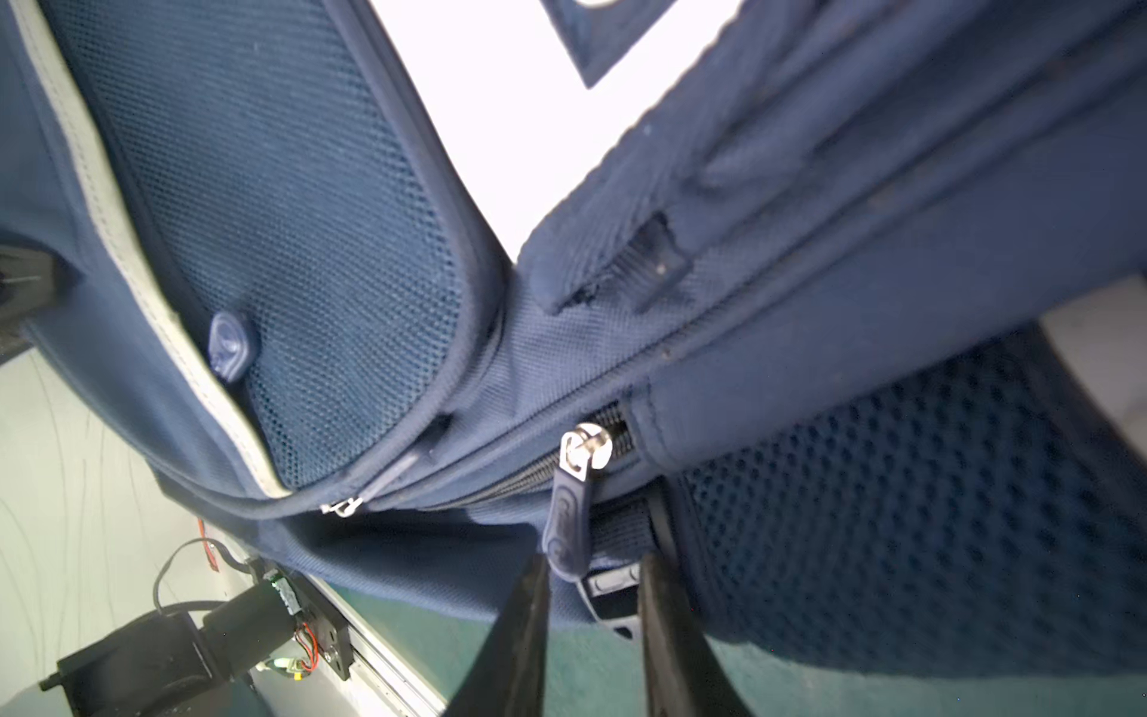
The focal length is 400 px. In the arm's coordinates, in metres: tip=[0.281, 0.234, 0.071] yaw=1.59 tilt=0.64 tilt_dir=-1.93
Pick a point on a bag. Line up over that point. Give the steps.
Bag: pixel (269, 374)
Where the gripper would land: (585, 576)
Offset right in the image ≈ -0.092 m
Offset up in the image ≈ 0.037 m
Image right, in the arm's axes = (cos(yaw), sin(yaw)) = (cos(1.59), sin(1.59)) = (-0.019, 1.000)
Image up, in the arm's axes = (-sin(yaw), cos(yaw)) = (-1.000, -0.019)
Move = offset right × image right + offset up × image up = -0.092 × (-0.019, 1.000) + 0.037 × (-1.000, -0.019) = (-0.035, -0.093) m
New position = tip + move = (0.281, 0.234) + (-0.035, -0.093) = (0.246, 0.141) m
Length of the move = √((-0.035)² + (-0.093)²) = 0.099 m
Lined up already (within 0.02 m)? 0.099 ≥ 0.02, so no
